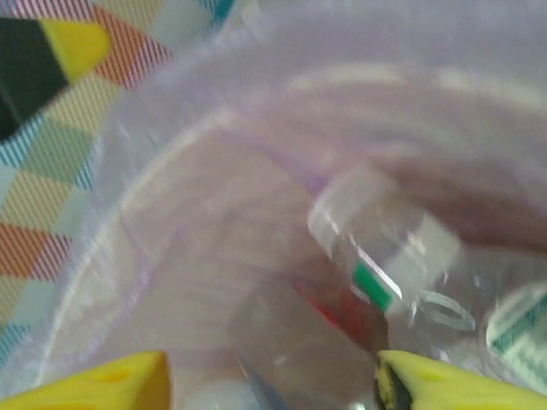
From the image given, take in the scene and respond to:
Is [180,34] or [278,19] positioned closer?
[278,19]

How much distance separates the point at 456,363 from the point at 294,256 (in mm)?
118

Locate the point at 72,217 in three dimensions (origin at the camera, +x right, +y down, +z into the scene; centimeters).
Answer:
(-32.8, 2.1, 75.0)

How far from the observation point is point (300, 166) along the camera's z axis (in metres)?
0.20

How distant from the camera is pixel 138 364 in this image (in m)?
0.08

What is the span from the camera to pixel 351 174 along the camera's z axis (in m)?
0.19

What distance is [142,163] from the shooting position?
0.19 meters

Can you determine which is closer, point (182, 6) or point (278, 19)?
point (278, 19)

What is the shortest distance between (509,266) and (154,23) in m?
0.68

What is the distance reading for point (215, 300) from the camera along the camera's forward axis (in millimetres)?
247

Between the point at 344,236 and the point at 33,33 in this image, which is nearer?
the point at 344,236

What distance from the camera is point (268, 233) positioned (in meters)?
0.23

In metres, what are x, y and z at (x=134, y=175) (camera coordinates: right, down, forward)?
(-0.058, -0.012, 0.190)

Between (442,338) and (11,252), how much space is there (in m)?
0.72

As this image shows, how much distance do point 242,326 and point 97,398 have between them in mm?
197

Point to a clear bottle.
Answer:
(389, 246)

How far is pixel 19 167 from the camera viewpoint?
0.66m

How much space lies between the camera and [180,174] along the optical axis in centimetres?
19.3
